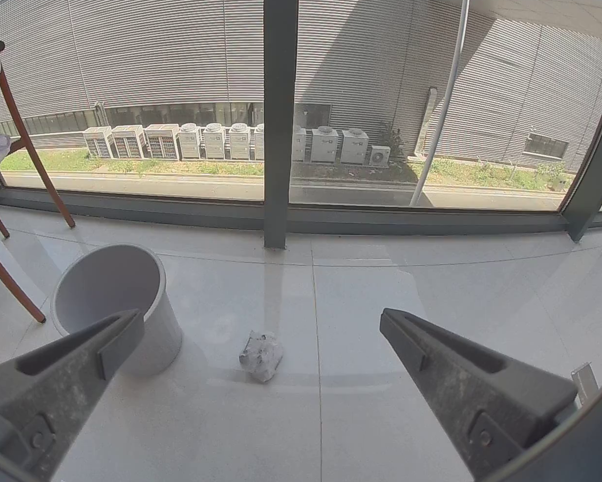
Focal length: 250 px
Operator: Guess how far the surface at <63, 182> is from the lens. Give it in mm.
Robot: 791 mm.
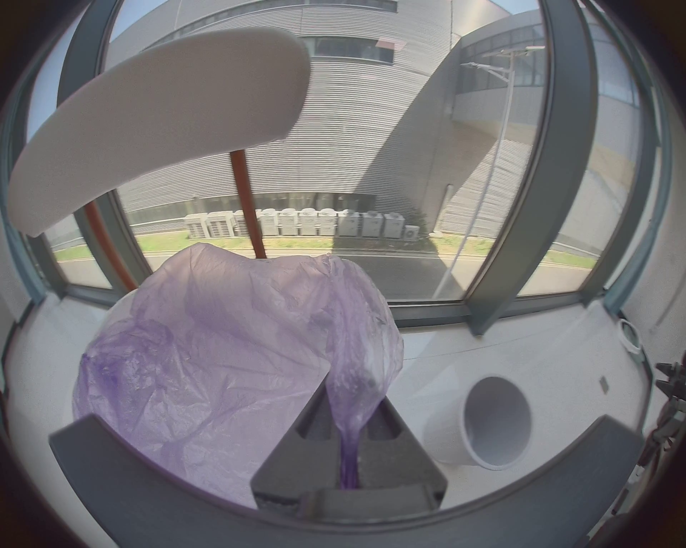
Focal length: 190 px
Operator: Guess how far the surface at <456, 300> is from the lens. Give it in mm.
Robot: 771 mm.
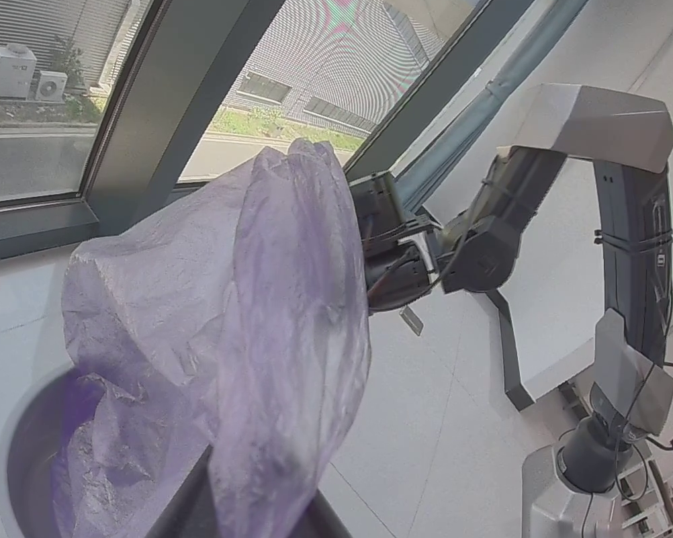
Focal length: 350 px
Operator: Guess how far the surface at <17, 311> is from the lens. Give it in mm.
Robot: 399 mm.
